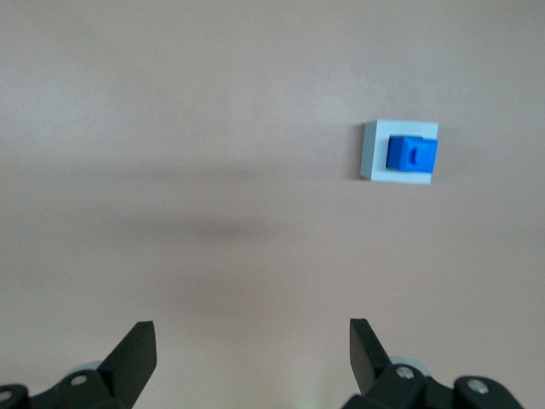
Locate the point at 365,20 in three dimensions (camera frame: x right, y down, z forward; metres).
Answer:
(0.145, -0.300, 0.530)

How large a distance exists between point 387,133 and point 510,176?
0.869ft

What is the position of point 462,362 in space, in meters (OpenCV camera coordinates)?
(0.372, 0.315, 0.648)

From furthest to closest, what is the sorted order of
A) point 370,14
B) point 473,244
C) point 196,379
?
point 196,379 > point 473,244 > point 370,14

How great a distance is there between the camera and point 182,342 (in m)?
0.659

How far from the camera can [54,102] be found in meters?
0.572

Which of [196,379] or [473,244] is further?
[196,379]

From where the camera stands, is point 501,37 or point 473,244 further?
point 473,244

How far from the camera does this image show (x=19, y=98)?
0.572 metres

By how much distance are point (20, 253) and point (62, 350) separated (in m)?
0.219

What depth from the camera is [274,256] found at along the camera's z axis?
616 mm

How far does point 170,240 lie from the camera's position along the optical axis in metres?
0.616

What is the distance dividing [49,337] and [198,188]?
0.450 m

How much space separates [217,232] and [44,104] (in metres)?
0.378

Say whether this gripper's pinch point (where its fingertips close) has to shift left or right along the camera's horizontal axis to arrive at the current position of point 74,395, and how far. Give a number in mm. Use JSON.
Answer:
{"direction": "left", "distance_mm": 48}

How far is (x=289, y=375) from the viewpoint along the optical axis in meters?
0.667

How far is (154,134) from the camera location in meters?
0.577

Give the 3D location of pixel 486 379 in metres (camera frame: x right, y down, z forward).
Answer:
(0.061, 0.051, 0.095)

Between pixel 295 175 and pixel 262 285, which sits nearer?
pixel 295 175

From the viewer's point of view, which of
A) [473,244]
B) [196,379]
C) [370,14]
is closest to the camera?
[370,14]

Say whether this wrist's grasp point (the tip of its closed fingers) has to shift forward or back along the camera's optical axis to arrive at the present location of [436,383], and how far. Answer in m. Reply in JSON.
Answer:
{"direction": "back", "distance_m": 0.050}

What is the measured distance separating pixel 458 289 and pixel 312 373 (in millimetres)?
332

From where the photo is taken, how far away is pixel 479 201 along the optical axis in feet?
1.912

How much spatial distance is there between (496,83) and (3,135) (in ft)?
2.830

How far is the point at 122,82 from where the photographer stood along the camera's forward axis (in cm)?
56.1

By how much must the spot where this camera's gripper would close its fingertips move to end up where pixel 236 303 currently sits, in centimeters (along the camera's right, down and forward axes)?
(-6.8, 13.9, 48.3)

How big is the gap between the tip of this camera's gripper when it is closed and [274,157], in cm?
44.6
